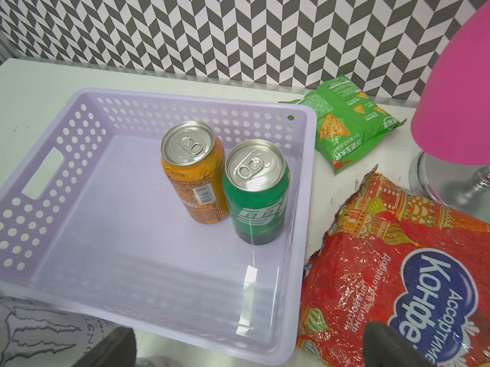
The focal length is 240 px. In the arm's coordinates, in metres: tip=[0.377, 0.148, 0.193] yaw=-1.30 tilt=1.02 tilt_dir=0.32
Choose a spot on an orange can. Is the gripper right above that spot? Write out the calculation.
Orange can: pixel (192, 148)
Spot straight below the gripper: (247, 343)
Offset right in the picture ≈ -0.049 m
Offset up in the picture ≈ 0.153 m
Picture right, in the arm's axes = (cos(yaw), sin(yaw)) = (cos(-1.30), sin(-1.30)) = (0.267, -0.964)
Picture up, in the arm's axes = (-sin(yaw), cos(yaw)) = (0.964, 0.267)
Move = offset right * picture right + offset up * picture up = -0.049 * (0.267, -0.964) + 0.153 * (0.964, 0.267) = (0.134, 0.088) m
Goal = tip + move = (0.377, 0.148) + (0.134, 0.088) = (0.511, 0.236) m
Length of the move = sqrt(0.134^2 + 0.088^2) = 0.160 m
Lined up (within 0.02 m)? 0.160 >= 0.02, so no
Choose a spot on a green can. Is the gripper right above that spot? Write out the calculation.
Green can: pixel (257, 170)
Spot straight below the gripper: (247, 343)
Offset right in the picture ≈ 0.014 m
Offset up in the picture ≈ 0.125 m
Picture right, in the arm's axes = (cos(yaw), sin(yaw)) = (cos(-1.30), sin(-1.30)) = (0.267, -0.964)
Picture up, in the arm's axes = (-sin(yaw), cos(yaw)) = (0.964, 0.267)
Move = offset right * picture right + offset up * picture up = 0.014 * (0.267, -0.964) + 0.125 * (0.964, 0.267) = (0.124, 0.020) m
Goal = tip + move = (0.377, 0.148) + (0.124, 0.020) = (0.501, 0.168) m
Length of the move = sqrt(0.124^2 + 0.020^2) = 0.126 m
Lined up (within 0.02 m)? 0.126 >= 0.02, so no
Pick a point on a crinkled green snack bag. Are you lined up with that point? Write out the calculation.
Crinkled green snack bag: pixel (354, 123)
Spot straight below the gripper: (247, 343)
Offset right in the picture ≈ 0.157 m
Offset up in the picture ≈ 0.260 m
Picture right, in the arm's axes = (cos(yaw), sin(yaw)) = (cos(-1.30), sin(-1.30)) = (0.267, -0.964)
Picture up, in the arm's axes = (-sin(yaw), cos(yaw)) = (0.964, 0.267)
Move = offset right * picture right + offset up * picture up = 0.157 * (0.267, -0.964) + 0.260 * (0.964, 0.267) = (0.293, -0.082) m
Goal = tip + move = (0.377, 0.148) + (0.293, -0.082) = (0.670, 0.066) m
Length of the move = sqrt(0.293^2 + (-0.082)^2) = 0.304 m
Lined up (within 0.02 m)? 0.304 >= 0.02, so no
